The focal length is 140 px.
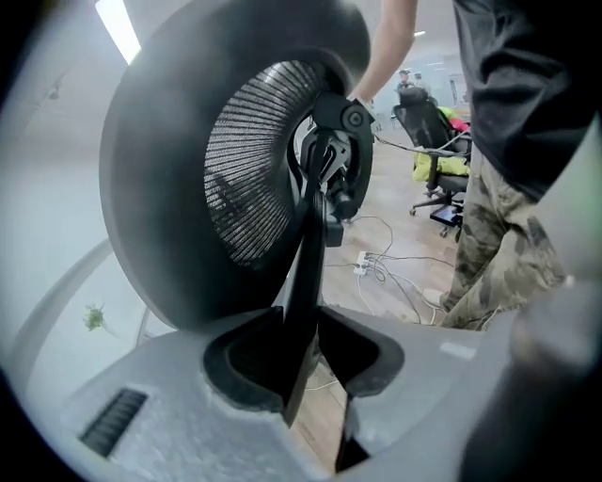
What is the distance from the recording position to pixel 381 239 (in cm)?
119.1

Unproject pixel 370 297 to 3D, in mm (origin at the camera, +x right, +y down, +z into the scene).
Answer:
(483, 406, 910)

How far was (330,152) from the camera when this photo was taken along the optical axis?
0.284 metres

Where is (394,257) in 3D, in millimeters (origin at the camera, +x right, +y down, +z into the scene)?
(742, 143, 1016)

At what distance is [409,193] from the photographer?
4.489 feet

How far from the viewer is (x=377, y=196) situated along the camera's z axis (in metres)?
1.616

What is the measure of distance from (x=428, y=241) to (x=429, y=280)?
0.354 metres

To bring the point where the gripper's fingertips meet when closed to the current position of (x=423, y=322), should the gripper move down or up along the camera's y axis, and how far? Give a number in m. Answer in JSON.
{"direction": "down", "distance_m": 0.444}

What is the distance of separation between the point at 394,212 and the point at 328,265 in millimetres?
898

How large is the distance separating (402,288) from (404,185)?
1.358 metres

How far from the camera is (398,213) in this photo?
128.3 cm

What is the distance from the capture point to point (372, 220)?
55.26 inches

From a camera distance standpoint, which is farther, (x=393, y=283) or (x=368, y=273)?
(x=368, y=273)

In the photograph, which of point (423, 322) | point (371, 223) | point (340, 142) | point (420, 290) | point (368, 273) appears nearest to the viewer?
point (340, 142)

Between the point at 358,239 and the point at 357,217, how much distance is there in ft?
1.099

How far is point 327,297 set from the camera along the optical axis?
105.5cm

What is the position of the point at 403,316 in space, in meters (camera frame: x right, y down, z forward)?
(0.632, 0.482, 0.713)

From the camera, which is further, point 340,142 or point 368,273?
point 368,273

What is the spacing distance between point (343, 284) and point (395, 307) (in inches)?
16.32

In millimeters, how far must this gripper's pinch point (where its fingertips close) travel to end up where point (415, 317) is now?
981

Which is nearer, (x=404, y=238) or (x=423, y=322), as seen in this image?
(x=423, y=322)

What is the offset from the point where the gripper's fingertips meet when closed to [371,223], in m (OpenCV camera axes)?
(0.711, -0.221, 1.274)

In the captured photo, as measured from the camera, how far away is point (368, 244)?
122.4cm

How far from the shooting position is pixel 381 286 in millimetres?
919

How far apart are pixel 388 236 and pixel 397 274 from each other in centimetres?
39.1

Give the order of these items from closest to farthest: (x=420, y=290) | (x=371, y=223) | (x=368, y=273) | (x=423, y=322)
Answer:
(x=423, y=322) → (x=420, y=290) → (x=368, y=273) → (x=371, y=223)
